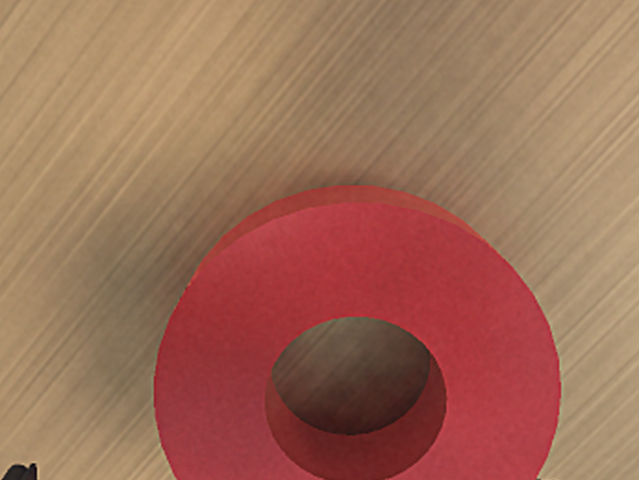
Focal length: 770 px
1. How much distance separates the camera from the spot at pixel [0, 173]?
(A) 14.3 centimeters
(B) 26.9 centimeters
(C) 7.6 centimeters
(A)
2. Please verify whether the lens is less than 10 centimeters from the spot at pixel [230, 380].
(A) No
(B) Yes
(A)
3. Estimate depth: the spot at pixel [230, 251].
(A) 67.8 centimeters
(B) 38.9 centimeters
(C) 22.3 centimeters
(D) 12.8 centimeters
(D)
